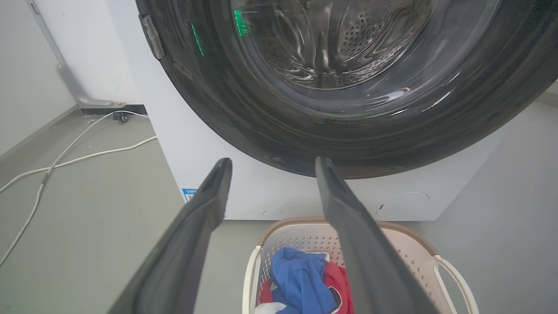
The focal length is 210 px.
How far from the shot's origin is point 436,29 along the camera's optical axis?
0.951 feet

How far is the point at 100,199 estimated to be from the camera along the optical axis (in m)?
0.619

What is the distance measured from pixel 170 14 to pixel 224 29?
60mm

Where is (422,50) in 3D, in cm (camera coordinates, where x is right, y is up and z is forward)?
(21.4, 15.0, 30.8)

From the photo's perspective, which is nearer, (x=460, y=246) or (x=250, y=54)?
(x=250, y=54)

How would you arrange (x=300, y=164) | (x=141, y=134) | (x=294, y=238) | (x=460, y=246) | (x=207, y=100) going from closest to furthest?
(x=207, y=100), (x=300, y=164), (x=294, y=238), (x=460, y=246), (x=141, y=134)

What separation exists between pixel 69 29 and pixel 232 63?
0.954 metres

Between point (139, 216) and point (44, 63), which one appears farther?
point (44, 63)

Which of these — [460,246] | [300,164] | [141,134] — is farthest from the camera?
[141,134]

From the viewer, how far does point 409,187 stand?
0.435 m

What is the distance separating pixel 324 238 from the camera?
16.39 inches

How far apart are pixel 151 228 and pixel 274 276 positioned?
0.390 metres

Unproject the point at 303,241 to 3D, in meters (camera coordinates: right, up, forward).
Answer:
(0.050, -0.174, 0.412)

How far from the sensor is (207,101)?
0.935ft

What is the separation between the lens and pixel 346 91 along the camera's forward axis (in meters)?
0.353

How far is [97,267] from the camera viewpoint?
468 mm

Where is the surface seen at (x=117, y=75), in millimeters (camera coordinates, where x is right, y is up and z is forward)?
(-680, 323, 887)

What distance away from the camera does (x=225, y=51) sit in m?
0.265

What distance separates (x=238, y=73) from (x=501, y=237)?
733 millimetres

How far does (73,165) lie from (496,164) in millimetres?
1491

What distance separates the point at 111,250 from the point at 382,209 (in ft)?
2.135

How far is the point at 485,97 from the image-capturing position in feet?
0.856

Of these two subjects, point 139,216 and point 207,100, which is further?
point 139,216
